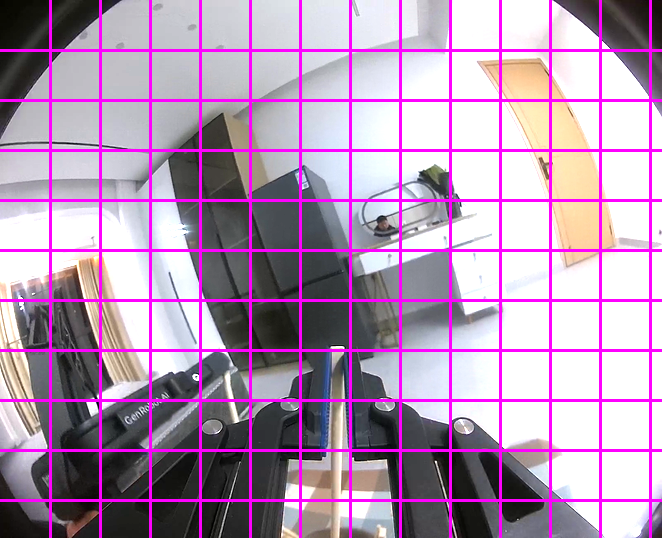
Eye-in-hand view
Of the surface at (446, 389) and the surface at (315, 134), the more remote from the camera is the surface at (315, 134).
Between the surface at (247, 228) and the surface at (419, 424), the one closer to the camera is the surface at (419, 424).
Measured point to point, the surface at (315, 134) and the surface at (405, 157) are 0.8 m apart.
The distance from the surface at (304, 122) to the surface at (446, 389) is 2.3 m.
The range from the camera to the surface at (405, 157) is 1.8 m.
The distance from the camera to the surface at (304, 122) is 2.0 m.
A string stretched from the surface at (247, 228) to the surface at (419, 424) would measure 2.0 m.
